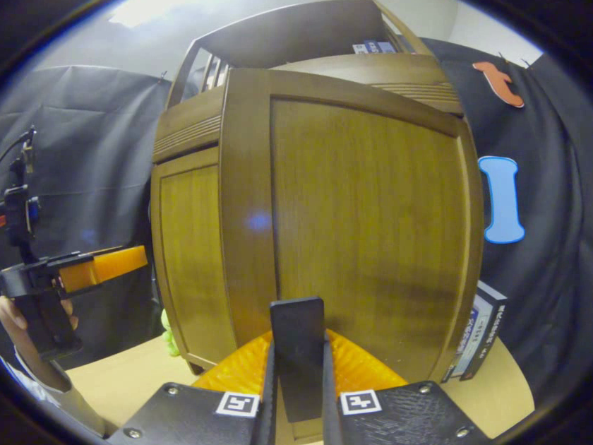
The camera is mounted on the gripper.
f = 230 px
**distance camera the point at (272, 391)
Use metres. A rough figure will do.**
It's 0.07 m away.

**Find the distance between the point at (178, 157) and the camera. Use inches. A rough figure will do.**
14 in from the camera.

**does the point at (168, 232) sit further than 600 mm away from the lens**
no

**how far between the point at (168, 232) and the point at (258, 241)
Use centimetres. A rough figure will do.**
It comes to 26 cm.

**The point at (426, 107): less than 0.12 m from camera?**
no

